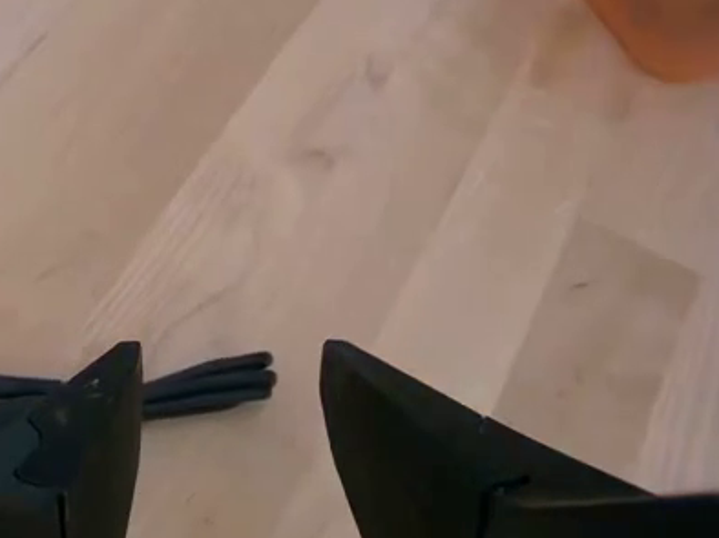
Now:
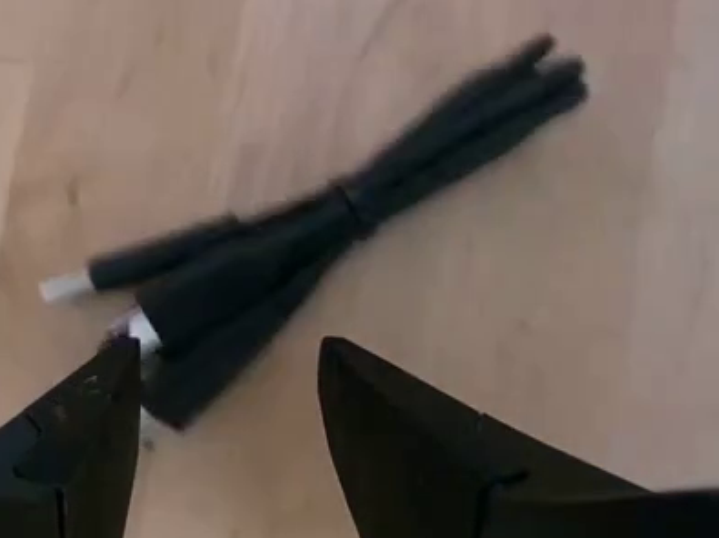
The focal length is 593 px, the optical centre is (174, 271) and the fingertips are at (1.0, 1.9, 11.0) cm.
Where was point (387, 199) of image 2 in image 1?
[146, 409]
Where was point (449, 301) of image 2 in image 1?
[169, 488]
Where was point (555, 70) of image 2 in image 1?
[261, 375]
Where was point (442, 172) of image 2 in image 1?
[187, 405]
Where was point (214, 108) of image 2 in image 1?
[84, 315]
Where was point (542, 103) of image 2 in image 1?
[251, 388]
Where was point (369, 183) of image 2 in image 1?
[143, 397]
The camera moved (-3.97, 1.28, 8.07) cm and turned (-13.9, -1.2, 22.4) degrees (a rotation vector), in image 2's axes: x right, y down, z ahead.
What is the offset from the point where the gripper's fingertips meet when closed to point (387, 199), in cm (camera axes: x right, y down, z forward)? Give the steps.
Same point in image 1: (146, 409)
Lens distortion: small
With the camera's turn undone = (146, 409) rotated by (13.9, 1.2, -22.4) degrees = (185, 264)
Disparity in x = 185 - 387 = -202 px
Pixels from centre = 185 - 174 = 11 px
Depth = (focal length · move right - pixels from centre · move ahead) / disparity = (593 · (-3.97) - 11 · 8.07) / (-202) = (-2354.21 - 88.77) / (-202) = -2442.98 / (-202) = 12.1 cm
Right of the camera = (x - centre x) · depth / focal length = (387 - 174) · 12.1 / 593 = 4.3 cm
Down from the camera = (y - centre y) · depth / focal length = (199 - 271) · 12.1 / 593 = -1.5 cm
From the fingertips = (right, down, depth) - fingertips = (4.3, -1.5, 12.1) - (1.0, 1.9, 11.0) = (3.3, -3.4, 1.1) cm
Is that point where the fingertips would close? no
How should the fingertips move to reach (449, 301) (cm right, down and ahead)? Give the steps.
Same point in image 1: (169, 488)
Lens distortion: small
With the camera's turn undone = (169, 488) rotated by (13.9, 1.2, -22.4) degrees = (233, 323)
Disparity in x = 233 - 449 = -216 px
Pixels from centre = 233 - 174 = 59 px
Depth = (focal length · move right - pixels from centre · move ahead) / disparity = (593 · (-3.97) - 59 · 8.07) / (-216) = (-2354.21 - 476.13) / (-216) = -2830.34 / (-216) = 13.1 cm
Right of the camera = (x - centre x) · depth / focal length = (449 - 174) · 13.1 / 593 = 6.1 cm
Down from the camera = (y - centre y) · depth / focal length = (301 - 271) · 13.1 / 593 = 0.7 cm
From the fingertips = (right, down, depth) - fingertips = (6.1, 0.7, 13.1) - (1.0, 1.9, 11.0) = (5.1, -1.2, 2.1) cm
Is that point where the fingertips would close? no
